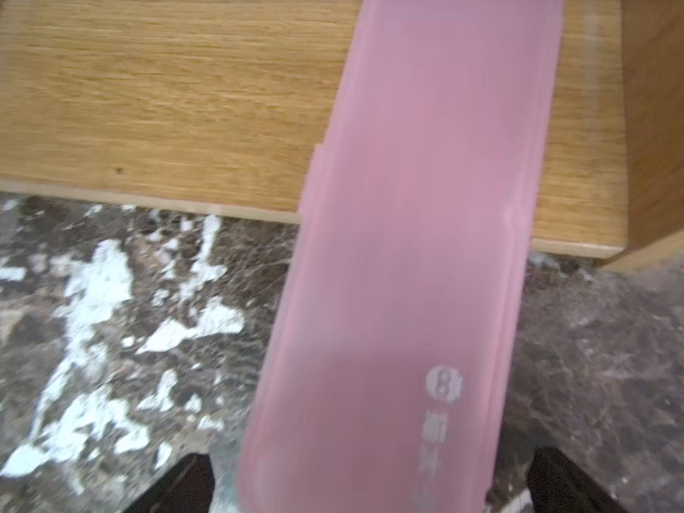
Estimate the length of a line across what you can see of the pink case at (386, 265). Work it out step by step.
Real size ≈ 7.4 cm
Opposite edges: (295, 250), (522, 288)
Apparent size = √((522 - 295)² + (288 - 250)²) = 230 px
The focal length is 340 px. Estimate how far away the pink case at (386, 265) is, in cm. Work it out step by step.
Distance = focal length · real size / apparent size = 340 · 7.4 / 230 = 10.9 cm
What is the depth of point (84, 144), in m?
0.15
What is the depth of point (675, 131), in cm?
10.6
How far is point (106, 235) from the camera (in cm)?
16.9
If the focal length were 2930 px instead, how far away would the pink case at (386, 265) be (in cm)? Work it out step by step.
Distance = focal length · real size / apparent size = 2930 · 7.4 / 230 = 94.3 cm
